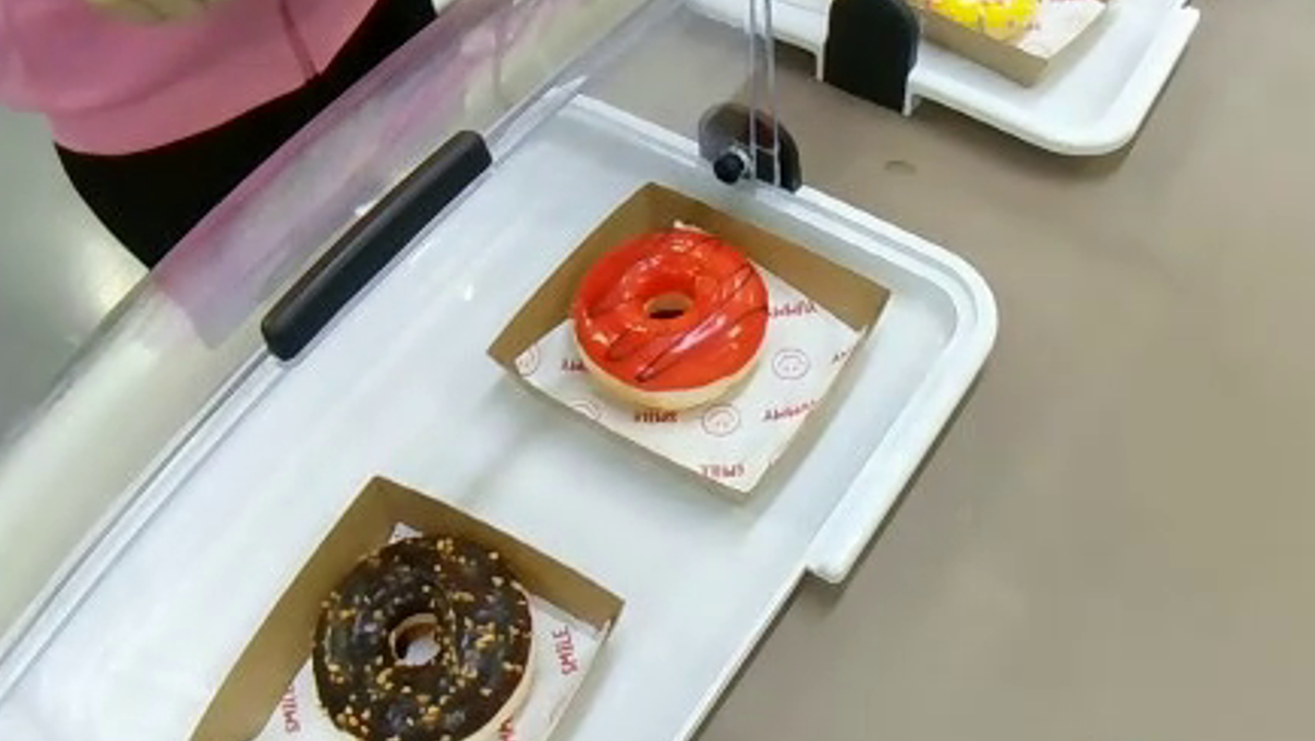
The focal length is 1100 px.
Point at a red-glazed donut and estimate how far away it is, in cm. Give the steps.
Position in the image: (669, 311)
Endpoints: (575, 320), (766, 320)
Span in pixels = 766 - 575 = 191 px
Actual span ≈ 8.7 cm
Depth = focal length × actual span / span in pixels = 1100 × 8.7 / 191 = 50.1 cm
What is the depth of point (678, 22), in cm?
44.9
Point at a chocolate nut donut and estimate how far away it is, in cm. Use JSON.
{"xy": [426, 627], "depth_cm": 42.0}
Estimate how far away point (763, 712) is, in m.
0.439
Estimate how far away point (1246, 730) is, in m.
0.436
